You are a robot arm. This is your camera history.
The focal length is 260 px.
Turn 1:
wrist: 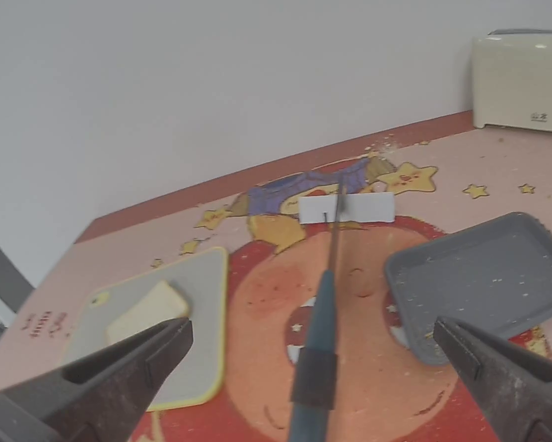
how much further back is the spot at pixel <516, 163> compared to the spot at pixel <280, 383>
65mm.

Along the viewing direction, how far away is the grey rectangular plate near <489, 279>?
168mm.

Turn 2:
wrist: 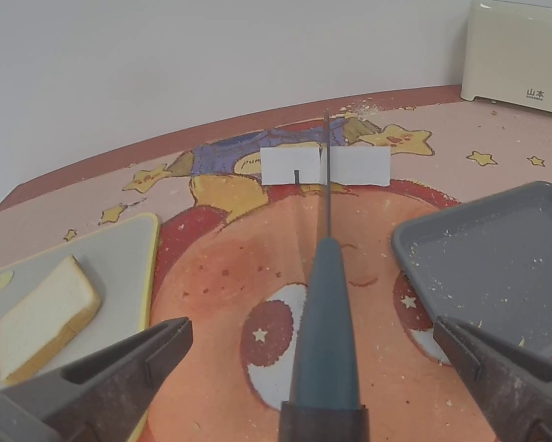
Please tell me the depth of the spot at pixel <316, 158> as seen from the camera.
217mm.

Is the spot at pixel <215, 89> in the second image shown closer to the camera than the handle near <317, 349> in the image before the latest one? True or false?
False.

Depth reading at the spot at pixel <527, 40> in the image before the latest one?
202mm.

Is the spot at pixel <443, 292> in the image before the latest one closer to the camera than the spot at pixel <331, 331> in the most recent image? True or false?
False.

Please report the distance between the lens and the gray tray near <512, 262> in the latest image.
118mm.

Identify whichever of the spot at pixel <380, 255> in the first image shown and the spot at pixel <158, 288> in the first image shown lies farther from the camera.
The spot at pixel <158, 288> in the first image shown.

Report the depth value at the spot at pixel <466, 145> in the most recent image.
224mm.

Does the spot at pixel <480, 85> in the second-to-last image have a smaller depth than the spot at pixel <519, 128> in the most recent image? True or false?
False.

